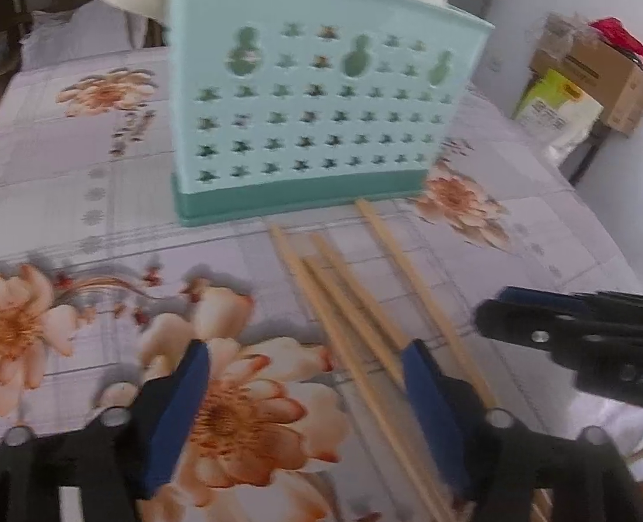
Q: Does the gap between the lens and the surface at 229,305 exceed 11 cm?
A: yes
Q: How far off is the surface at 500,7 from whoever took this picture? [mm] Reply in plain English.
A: The distance between the lens and the surface at 500,7 is 1396 mm.
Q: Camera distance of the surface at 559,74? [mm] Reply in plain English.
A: The surface at 559,74 sits 966 mm from the camera.
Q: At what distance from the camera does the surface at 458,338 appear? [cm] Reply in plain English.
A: The camera is separated from the surface at 458,338 by 18.9 cm.
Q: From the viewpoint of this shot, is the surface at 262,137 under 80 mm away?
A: no
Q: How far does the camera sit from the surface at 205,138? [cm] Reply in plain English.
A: From where the picture was taken, the surface at 205,138 is about 16.6 cm away.
